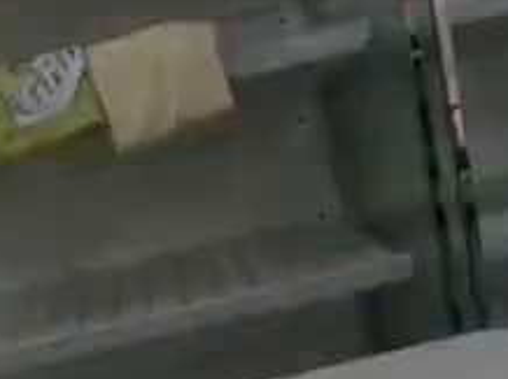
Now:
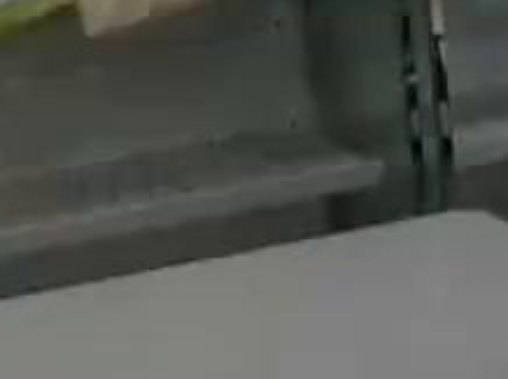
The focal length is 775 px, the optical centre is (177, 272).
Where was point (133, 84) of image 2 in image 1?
[163, 185]
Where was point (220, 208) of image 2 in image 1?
[253, 308]
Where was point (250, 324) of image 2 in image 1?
out of view
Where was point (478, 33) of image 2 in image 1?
[499, 120]
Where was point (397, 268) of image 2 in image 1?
out of view
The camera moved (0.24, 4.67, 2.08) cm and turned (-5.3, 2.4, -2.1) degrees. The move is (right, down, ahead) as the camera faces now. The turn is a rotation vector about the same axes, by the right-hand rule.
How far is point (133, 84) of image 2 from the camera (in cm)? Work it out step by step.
Match in image 1: (163, 185)
Lens distortion: small
Without the rotation = (163, 185) rotated by (5.3, -2.4, 2.1) degrees = (135, 110)
Disparity in y = 110 - 84 = 26 px
Pixels from centre = 110 - 272 = -162 px
Depth = (focal length * move down - pixels from centre * move ahead) / disparity = (775 * 4.67 - (-162) * 2.08) / 26 = (3619.25 - (-336.96)) / 26 = 3956.21 / 26 = 152.2 cm
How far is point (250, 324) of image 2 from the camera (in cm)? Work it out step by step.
Match in image 1: out of view, so can't triangulate
Depth ≈ 51.3 cm
